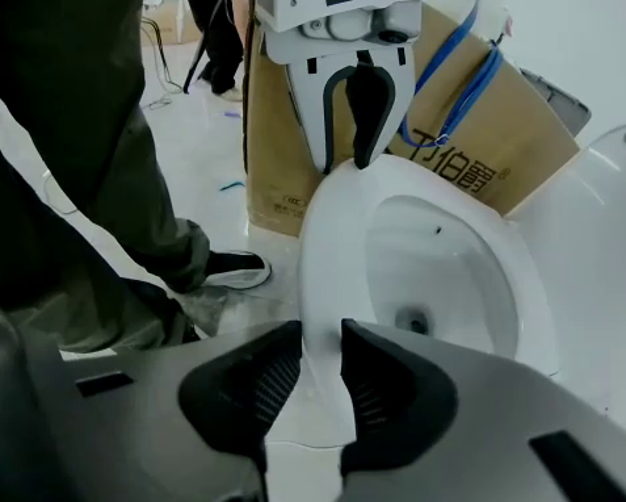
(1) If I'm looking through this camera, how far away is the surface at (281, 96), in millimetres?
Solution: 291 millimetres.
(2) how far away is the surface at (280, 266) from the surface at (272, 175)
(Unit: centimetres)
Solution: 29.9 centimetres.
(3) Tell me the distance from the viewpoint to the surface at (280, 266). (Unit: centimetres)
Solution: 65.0 centimetres.
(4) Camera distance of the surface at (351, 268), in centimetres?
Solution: 14.7 centimetres.
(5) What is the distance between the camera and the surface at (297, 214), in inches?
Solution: 23.3 inches.
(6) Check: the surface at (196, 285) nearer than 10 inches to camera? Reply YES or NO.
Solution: NO.
